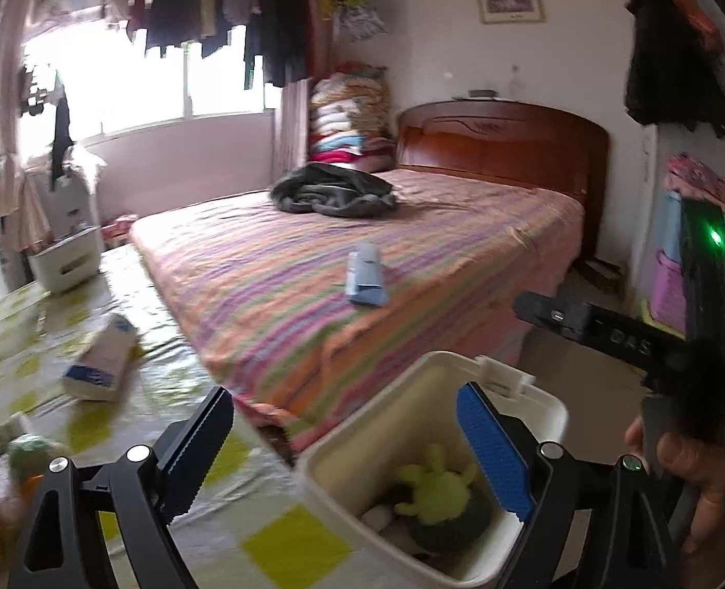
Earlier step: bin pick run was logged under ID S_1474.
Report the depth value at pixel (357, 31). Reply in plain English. In camera coordinates, pixel (357, 31) has a depth of 81.3 inches.
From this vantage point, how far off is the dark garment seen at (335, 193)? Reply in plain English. From the lens, the dark garment seen at (335, 193) is about 37.1 inches away.
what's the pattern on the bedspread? multicolored stripes
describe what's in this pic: A gripper is over a checked table and an open white bin holding a few items, in a bedroom with a made bed, a pile of folded bedding and hanging clothes.
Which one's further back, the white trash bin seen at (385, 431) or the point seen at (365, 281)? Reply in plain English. Of the white trash bin seen at (385, 431) and the point seen at (365, 281), the one farther from the camera is the point seen at (365, 281).
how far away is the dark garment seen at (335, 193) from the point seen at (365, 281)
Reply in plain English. Between the point seen at (365, 281) and the dark garment seen at (335, 193), the distance is 23.5 inches.
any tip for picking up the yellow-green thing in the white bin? Come in from above with the jaws open and close gently, keeping clear of the bin walls.
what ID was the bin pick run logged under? The bin pick run was logged under S_1474.
